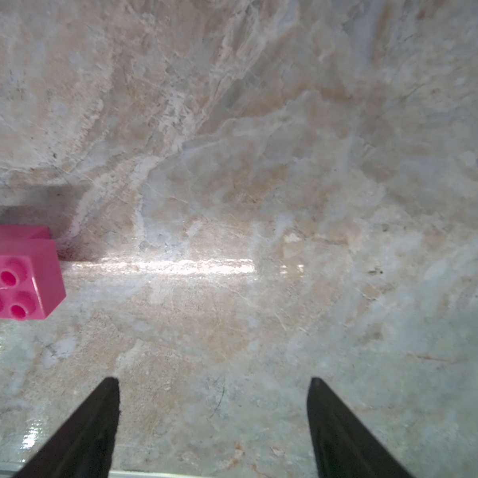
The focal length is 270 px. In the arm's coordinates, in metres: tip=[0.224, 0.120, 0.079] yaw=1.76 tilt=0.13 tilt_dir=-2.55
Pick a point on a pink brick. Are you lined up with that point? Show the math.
Pink brick: at (12, 273)
Where the gripper would land: (226, 287)
Offset right in the image ≈ -0.091 m
Offset up in the image ≈ 0.028 m
Image right, in the arm's axes = (cos(yaw), sin(yaw)) = (cos(1.76), sin(1.76)) = (-0.188, 0.982)
Image up, in the arm's axes = (-sin(yaw), cos(yaw)) = (-0.982, -0.188)
Move = offset right × image right + offset up × image up = -0.091 × (-0.188, 0.982) + 0.028 × (-0.982, -0.188) = (-0.010, -0.095) m
Goal = tip + move = (0.224, 0.120) + (-0.010, -0.095) = (0.214, 0.025) m
Length of the move = √((-0.010)² + (-0.095)²) = 0.096 m
Lined up (within 0.02 m)? 0.096 ≥ 0.02, so no
